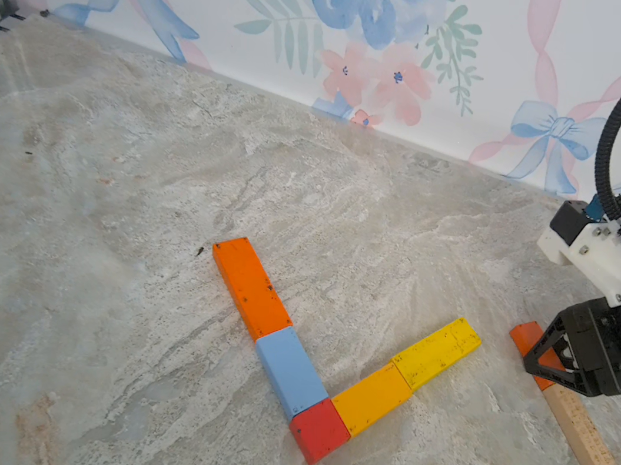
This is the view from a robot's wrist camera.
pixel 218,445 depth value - 258mm
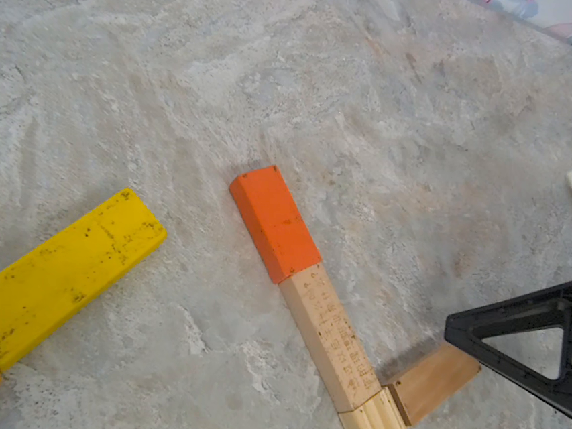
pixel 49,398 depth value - 176mm
